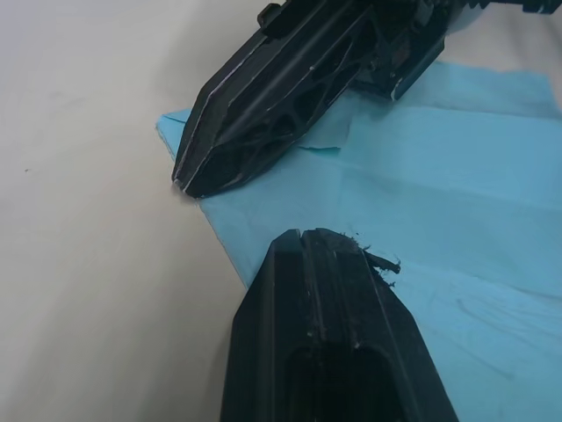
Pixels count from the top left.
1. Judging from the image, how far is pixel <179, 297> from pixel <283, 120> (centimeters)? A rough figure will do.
approx. 6 cm
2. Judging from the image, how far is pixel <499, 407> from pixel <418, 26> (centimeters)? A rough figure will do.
approx. 11 cm
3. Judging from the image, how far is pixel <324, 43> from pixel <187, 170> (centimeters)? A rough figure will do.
approx. 5 cm
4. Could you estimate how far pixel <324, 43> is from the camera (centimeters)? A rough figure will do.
approx. 10 cm
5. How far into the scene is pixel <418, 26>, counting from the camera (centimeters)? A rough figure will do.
approx. 12 cm
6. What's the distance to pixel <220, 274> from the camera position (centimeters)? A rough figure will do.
approx. 10 cm
